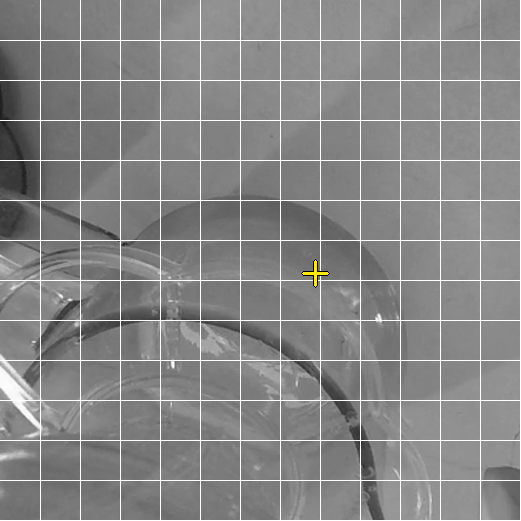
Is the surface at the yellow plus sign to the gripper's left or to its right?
left
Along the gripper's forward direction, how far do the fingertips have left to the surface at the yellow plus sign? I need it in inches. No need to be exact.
4 inches
